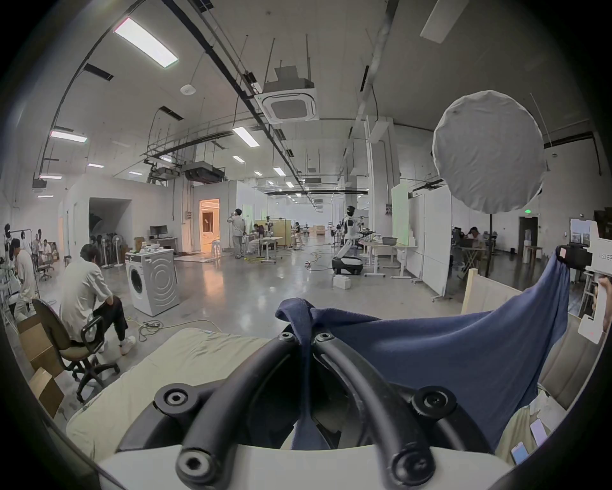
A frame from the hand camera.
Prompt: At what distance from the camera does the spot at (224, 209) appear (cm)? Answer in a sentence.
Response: In this image, the depth of the spot at (224, 209) is roughly 682 centimetres.

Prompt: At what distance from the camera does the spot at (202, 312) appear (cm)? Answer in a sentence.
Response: In this image, the depth of the spot at (202, 312) is roughly 213 centimetres.

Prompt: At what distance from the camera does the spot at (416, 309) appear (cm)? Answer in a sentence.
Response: In this image, the depth of the spot at (416, 309) is roughly 213 centimetres.

